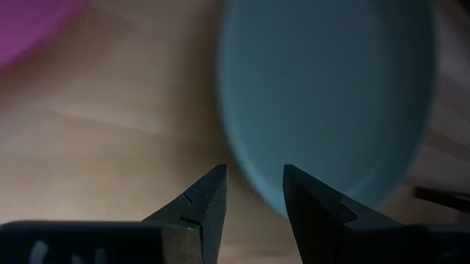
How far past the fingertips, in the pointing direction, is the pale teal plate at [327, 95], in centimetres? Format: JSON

{"result_cm": 5.9}

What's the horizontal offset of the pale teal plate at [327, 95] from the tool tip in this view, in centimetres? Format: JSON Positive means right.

{"right_cm": 4.9}

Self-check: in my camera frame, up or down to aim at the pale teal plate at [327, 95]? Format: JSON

{"result": "up"}

